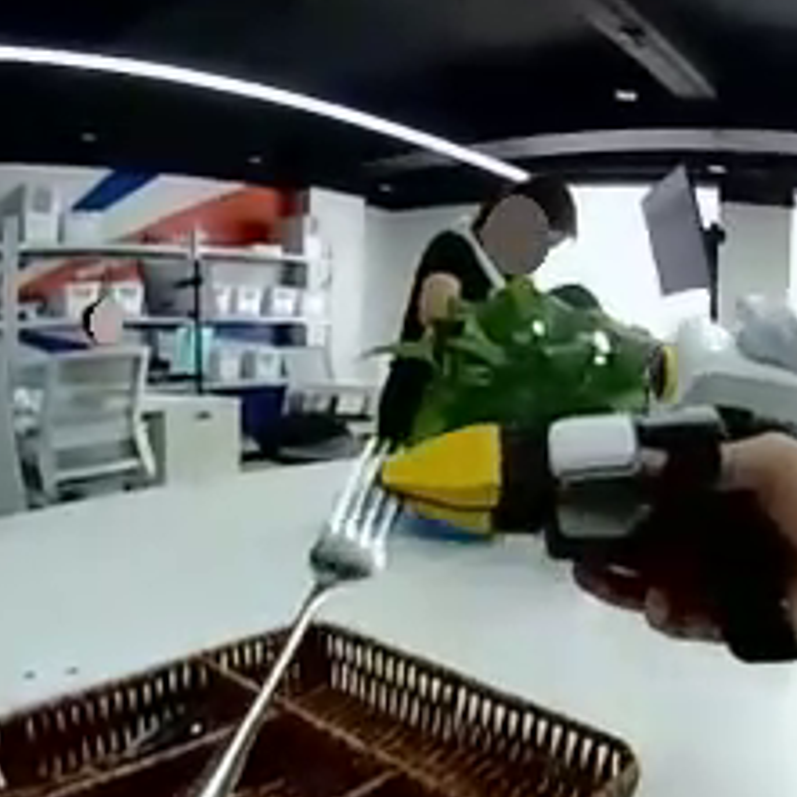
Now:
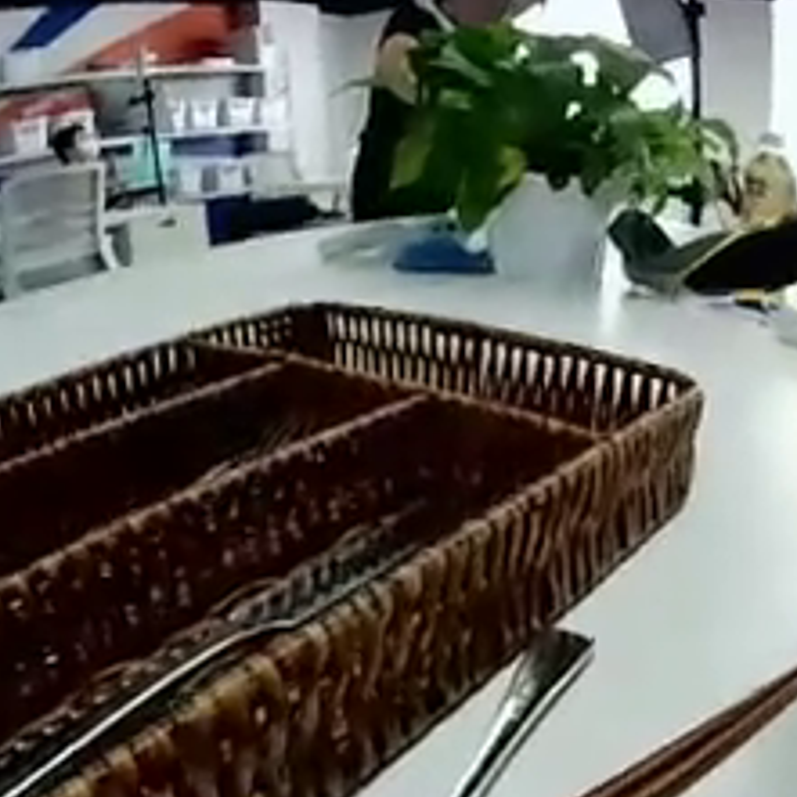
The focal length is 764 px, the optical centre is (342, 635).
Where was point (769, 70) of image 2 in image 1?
[787, 277]
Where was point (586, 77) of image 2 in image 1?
[597, 357]
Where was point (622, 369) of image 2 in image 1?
[575, 732]
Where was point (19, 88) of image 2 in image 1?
[76, 249]
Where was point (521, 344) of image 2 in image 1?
[491, 697]
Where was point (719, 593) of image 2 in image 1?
out of view
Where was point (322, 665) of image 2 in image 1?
out of view
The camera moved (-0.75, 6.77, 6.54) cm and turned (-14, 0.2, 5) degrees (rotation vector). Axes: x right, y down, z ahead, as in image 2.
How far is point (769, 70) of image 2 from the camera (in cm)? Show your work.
Match in image 1: (787, 277)
Lens distortion: too large to triangulate
Depth by eye ≈ 290.3 cm
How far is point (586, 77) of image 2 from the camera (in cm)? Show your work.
Match in image 1: (597, 357)
Lens distortion: too large to triangulate
Depth by eye ≈ 56.6 cm
